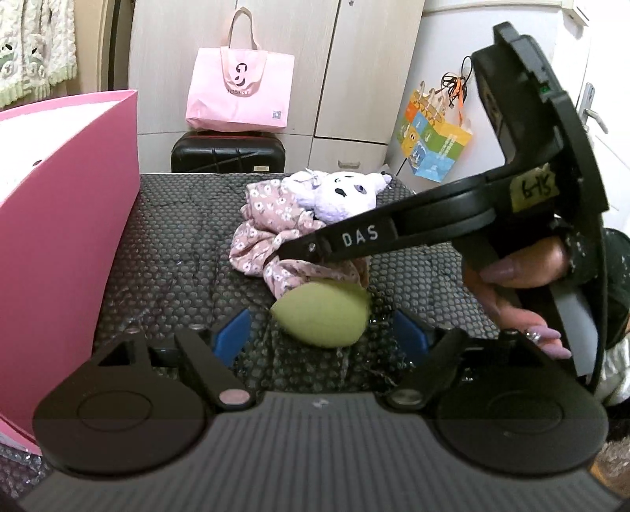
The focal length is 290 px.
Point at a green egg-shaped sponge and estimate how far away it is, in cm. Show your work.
Location: (327, 313)
Edge pixels: (314, 345), (325, 279)
Apparent size = √((325 - 314)² + (345 - 279)²) = 67 px
Real size ≈ 3.6 cm
Depth = focal length × real size / apparent size = 290 × 3.6 / 67 = 15.6 cm
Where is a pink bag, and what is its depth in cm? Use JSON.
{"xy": [239, 89], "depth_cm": 77.0}
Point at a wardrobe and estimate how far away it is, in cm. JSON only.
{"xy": [353, 49], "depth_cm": 88.2}
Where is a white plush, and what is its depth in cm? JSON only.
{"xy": [338, 196], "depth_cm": 26.3}
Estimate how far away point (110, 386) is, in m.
0.054
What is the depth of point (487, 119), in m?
0.662
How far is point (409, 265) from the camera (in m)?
0.257
